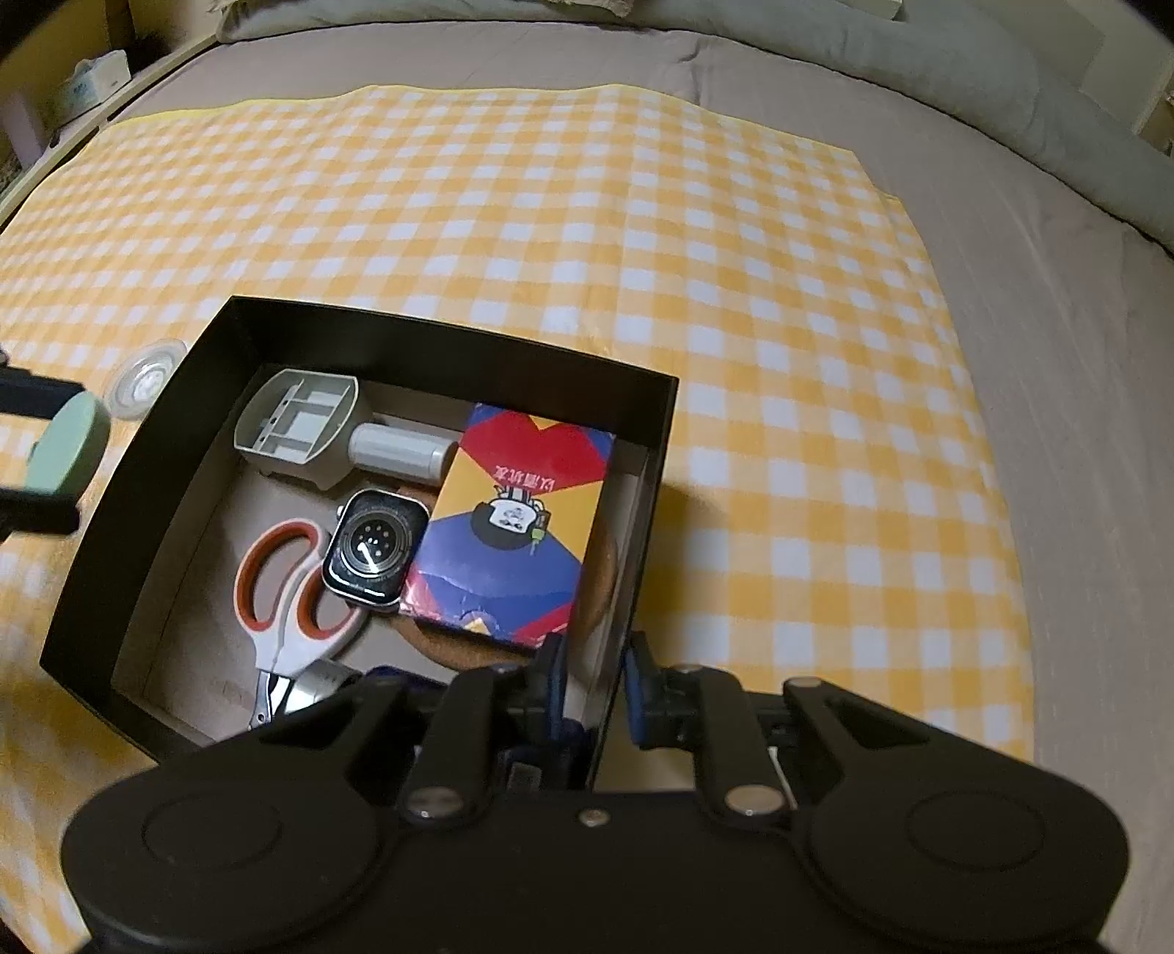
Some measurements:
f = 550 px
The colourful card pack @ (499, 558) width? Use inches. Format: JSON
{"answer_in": 2.3}
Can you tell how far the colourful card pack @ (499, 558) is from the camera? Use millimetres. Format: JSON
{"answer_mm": 191}
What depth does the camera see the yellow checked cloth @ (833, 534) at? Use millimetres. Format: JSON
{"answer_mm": 243}
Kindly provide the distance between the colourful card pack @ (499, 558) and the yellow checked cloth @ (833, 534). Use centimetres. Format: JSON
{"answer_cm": 15.5}
